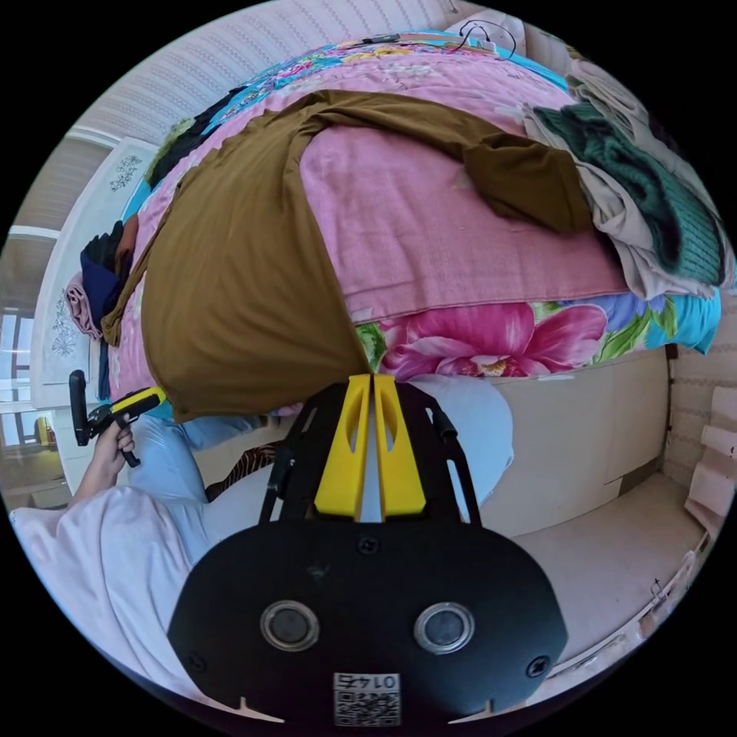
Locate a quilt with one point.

(x=461, y=237)

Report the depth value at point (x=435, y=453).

about 7.3 cm

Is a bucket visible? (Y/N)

N

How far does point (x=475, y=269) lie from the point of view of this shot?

about 13.0 cm

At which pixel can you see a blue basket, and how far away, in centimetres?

no blue basket visible

